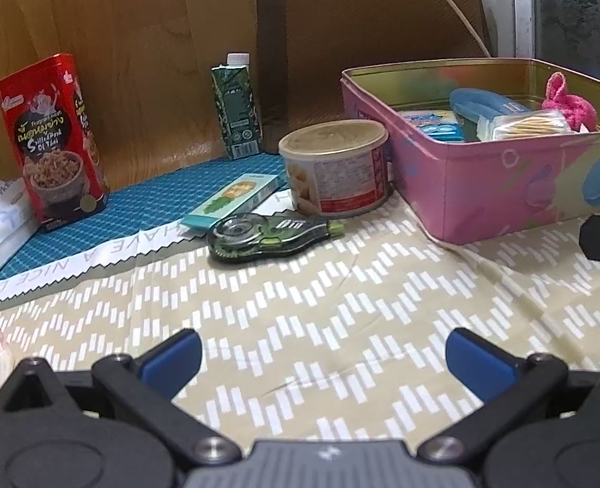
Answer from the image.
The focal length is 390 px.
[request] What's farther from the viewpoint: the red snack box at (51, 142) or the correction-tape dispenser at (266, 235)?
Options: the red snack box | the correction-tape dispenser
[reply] the red snack box
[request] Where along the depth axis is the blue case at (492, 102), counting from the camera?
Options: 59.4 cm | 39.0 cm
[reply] 39.0 cm
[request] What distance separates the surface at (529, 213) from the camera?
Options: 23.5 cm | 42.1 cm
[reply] 23.5 cm
